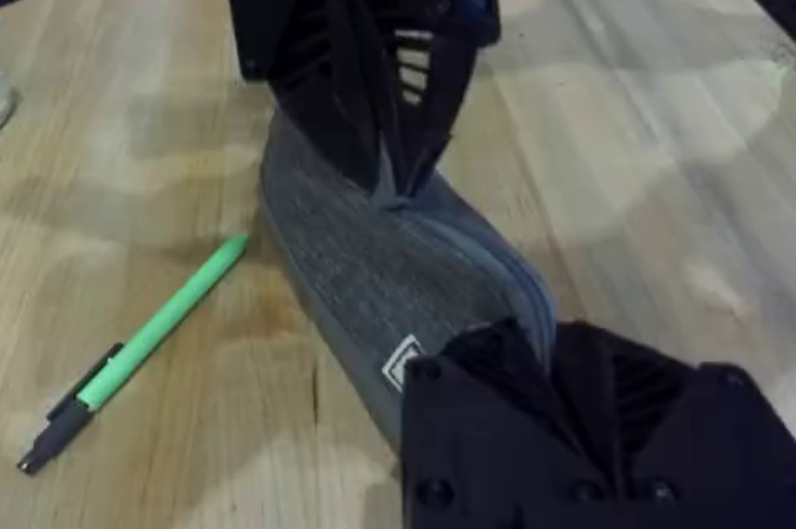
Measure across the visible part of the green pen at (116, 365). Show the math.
Actual span ≈ 14.2 cm
Edges: (20, 468), (241, 234)
Span in pixels = √((241 - 20)² + (468 - 234)²) = 322 px
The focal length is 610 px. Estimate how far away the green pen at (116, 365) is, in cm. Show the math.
Depth = focal length · actual span / span in pixels = 610 · 14.2 / 322 = 26.9 cm
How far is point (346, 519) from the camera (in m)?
0.239
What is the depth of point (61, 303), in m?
0.298
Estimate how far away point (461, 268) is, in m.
0.198
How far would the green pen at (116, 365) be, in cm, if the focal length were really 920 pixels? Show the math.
Depth = focal length · actual span / span in pixels = 920 · 14.2 / 322 = 40.6 cm
